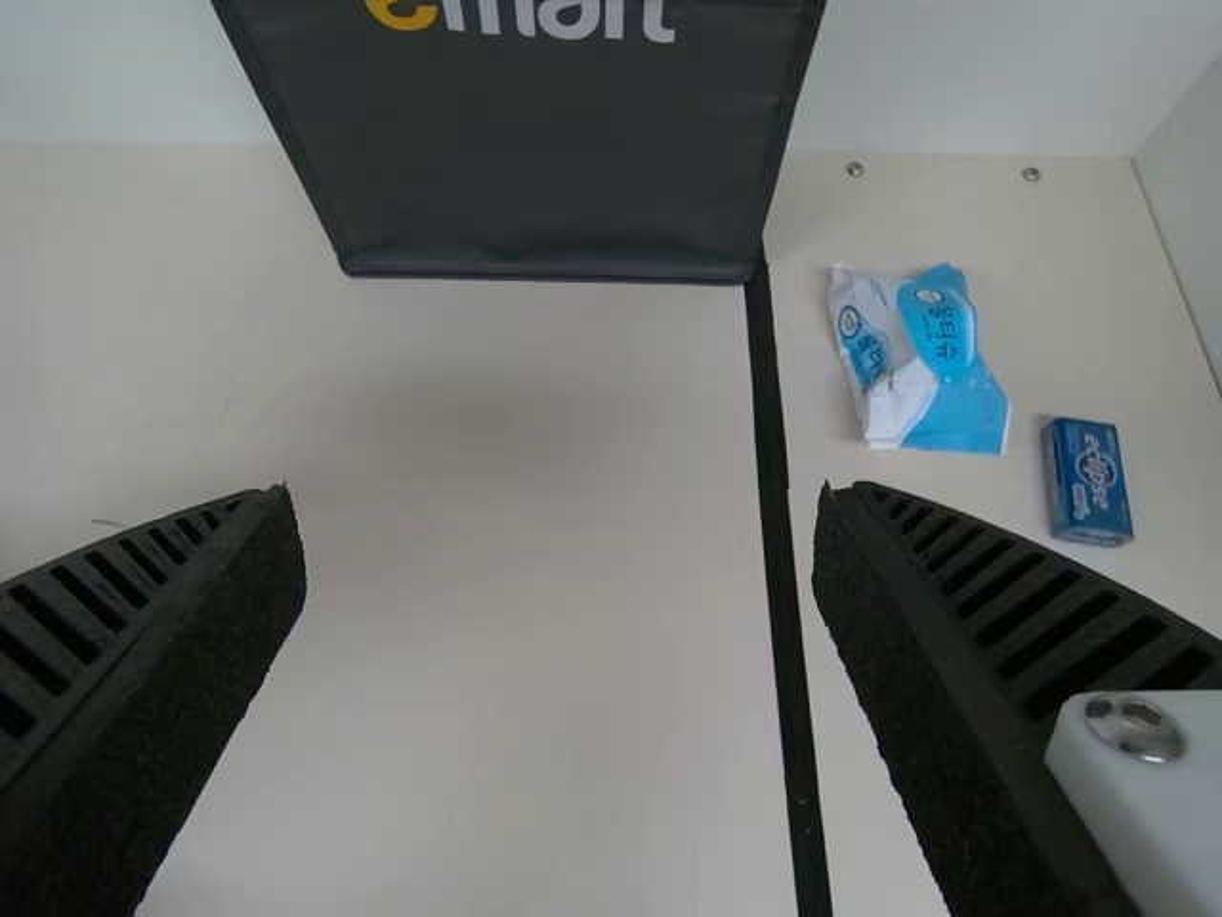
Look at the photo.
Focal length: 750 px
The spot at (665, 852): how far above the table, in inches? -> 0.0 inches.
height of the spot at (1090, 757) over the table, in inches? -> 14.5 inches.
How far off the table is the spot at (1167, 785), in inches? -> 14.6 inches.
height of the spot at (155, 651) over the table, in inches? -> 13.8 inches.
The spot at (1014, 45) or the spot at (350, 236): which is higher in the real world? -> The spot at (1014, 45).
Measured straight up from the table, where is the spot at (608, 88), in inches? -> 6.2 inches.
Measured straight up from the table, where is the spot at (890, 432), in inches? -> 1.3 inches.
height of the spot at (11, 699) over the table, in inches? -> 14.1 inches.
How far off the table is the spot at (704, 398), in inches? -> 0.0 inches.
